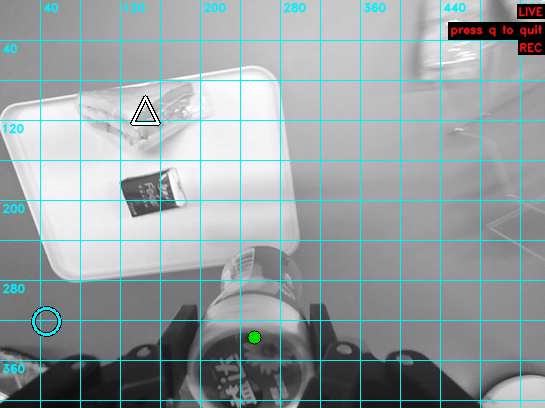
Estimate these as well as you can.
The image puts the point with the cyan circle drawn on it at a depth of 21.2 inches.
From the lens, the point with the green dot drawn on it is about 5.1 inches away.
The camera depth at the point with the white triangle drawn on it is 13.8 inches.
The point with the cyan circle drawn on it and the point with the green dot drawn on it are 22.5 inches apart.
